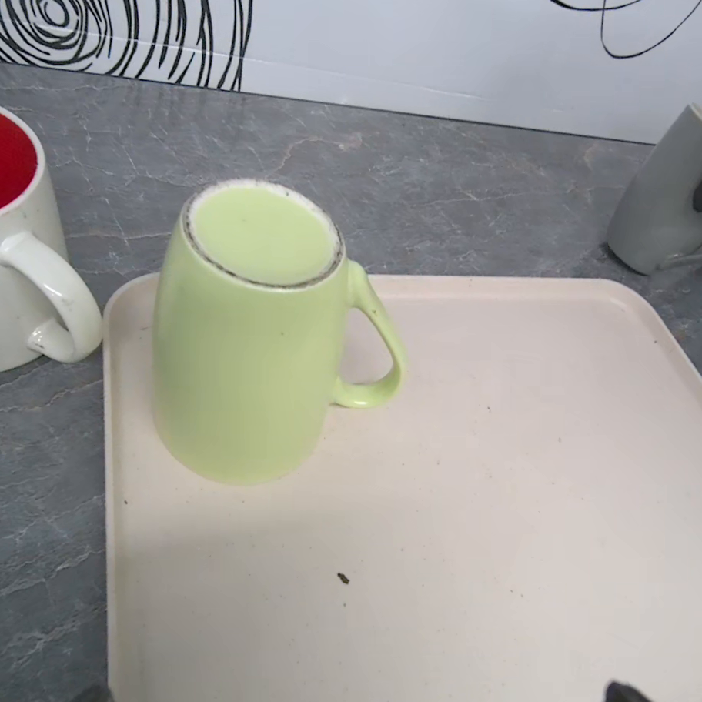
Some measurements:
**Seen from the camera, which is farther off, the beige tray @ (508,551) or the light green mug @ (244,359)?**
It's the beige tray.

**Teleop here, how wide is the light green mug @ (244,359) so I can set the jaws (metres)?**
I'd put it at 0.099 m.

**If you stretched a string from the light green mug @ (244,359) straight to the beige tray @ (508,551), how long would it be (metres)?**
About 0.162 m apart.

